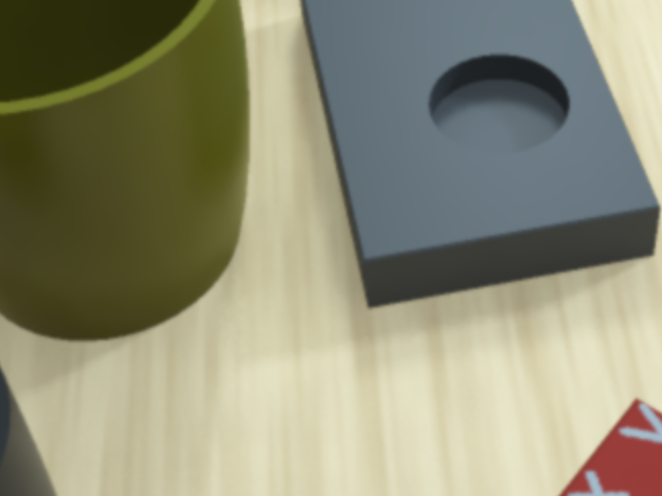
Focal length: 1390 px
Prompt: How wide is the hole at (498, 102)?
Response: 3.4 centimeters

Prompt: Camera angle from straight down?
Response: 40°

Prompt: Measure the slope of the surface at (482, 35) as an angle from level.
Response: 0°

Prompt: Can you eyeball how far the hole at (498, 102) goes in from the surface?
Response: 0.9 centimeters

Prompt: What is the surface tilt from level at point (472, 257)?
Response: 90°

